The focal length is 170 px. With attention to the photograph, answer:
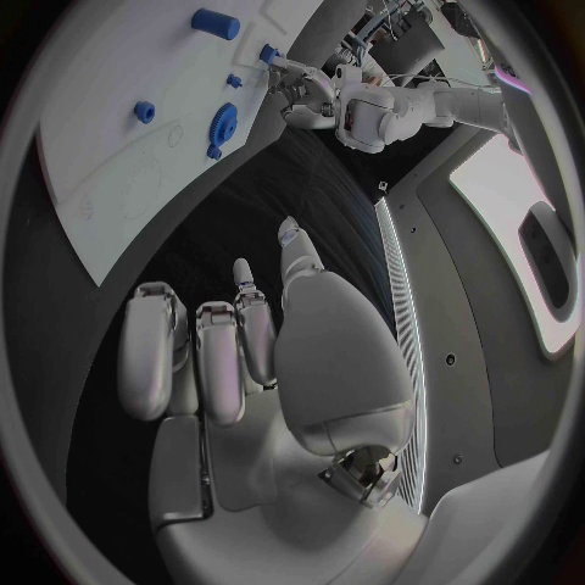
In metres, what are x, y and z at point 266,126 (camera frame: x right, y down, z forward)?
(-0.072, -0.450, 0.448)

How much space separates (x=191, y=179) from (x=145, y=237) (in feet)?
0.366

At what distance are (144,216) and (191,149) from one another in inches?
4.04

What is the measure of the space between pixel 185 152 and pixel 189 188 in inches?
5.18

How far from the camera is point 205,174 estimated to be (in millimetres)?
312

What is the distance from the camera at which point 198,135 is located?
0.571 ft

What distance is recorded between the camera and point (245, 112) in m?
0.247

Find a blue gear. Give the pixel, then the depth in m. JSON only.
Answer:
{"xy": [222, 123], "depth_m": 0.192}

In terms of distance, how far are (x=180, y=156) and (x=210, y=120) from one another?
62 mm

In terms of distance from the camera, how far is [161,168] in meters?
0.147

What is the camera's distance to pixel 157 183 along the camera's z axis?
0.510 feet

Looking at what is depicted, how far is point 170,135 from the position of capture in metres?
0.126

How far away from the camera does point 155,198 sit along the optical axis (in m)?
0.167

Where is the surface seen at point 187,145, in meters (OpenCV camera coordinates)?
(-0.138, -0.161, 0.167)

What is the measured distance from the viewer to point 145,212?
0.162m
